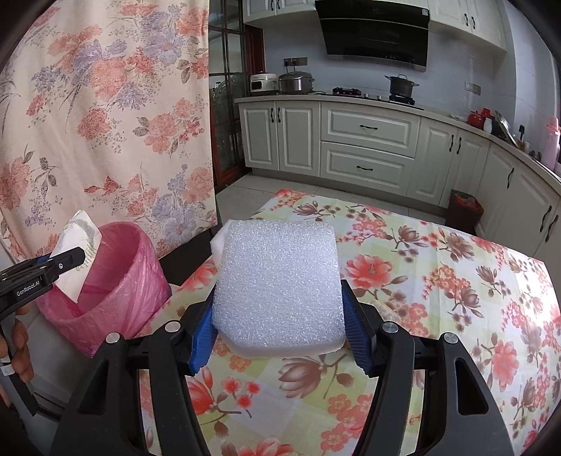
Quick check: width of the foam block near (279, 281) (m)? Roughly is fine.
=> 0.06 meters
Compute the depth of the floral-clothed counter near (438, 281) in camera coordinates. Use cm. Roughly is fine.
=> 28 centimeters
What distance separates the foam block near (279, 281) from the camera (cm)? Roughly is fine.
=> 10 centimeters
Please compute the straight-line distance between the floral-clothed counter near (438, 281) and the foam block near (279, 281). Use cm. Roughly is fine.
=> 32 centimeters
